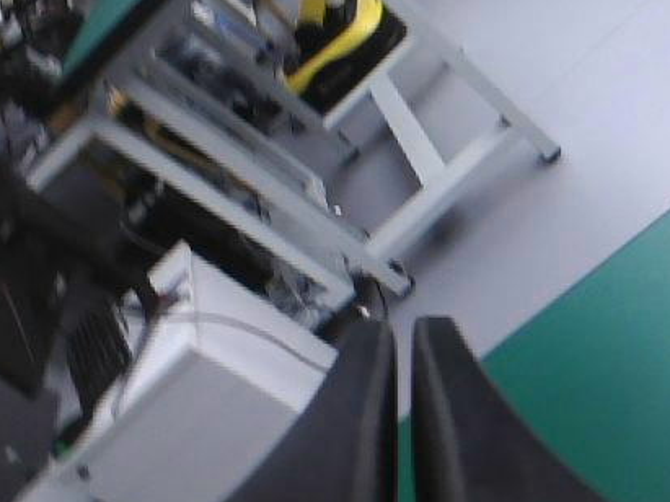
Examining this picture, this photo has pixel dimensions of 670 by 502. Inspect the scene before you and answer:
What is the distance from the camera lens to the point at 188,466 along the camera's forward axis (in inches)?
66.10

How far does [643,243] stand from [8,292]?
1298mm

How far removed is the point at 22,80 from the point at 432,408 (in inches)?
75.52

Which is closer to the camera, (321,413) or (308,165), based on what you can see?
(321,413)

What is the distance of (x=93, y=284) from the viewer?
1.738 meters

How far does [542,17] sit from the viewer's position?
2392 millimetres

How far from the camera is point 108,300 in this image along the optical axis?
5.792 ft

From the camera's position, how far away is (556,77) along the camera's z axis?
2159 mm

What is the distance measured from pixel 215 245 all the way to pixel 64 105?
59.5cm

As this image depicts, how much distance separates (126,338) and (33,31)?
2.459 feet

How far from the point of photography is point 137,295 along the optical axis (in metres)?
1.772

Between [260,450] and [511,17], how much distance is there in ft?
5.244

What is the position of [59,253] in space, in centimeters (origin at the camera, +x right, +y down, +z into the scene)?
(-55.6, 0.1, 170.3)

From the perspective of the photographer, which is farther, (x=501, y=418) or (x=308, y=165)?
(x=308, y=165)

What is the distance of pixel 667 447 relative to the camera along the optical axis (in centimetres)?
47.8

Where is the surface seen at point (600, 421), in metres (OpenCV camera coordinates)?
(0.169, 0.108, 0.518)

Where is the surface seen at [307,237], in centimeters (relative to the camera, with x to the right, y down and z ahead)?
(-7.4, -3.8, 218.9)

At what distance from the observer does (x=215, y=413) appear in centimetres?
164.5

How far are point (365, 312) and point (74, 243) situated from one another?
0.803m

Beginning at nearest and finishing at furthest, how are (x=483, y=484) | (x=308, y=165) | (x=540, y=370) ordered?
1. (x=483, y=484)
2. (x=540, y=370)
3. (x=308, y=165)

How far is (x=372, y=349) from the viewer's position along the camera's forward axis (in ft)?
0.351

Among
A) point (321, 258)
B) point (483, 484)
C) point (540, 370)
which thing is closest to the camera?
point (483, 484)

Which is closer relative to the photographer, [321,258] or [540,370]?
[540,370]
